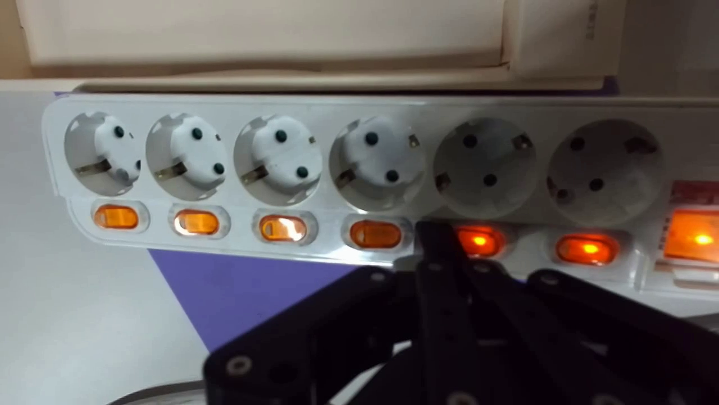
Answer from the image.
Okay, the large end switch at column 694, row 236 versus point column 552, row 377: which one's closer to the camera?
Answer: Point column 552, row 377.
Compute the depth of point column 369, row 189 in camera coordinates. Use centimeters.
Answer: 18.3 centimeters.
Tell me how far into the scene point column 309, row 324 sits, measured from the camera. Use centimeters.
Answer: 9.8 centimeters.
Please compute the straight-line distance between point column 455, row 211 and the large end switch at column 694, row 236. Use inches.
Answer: 3.5 inches.
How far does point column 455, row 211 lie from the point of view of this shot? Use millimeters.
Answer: 167 millimeters.
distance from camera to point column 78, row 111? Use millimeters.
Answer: 184 millimeters.
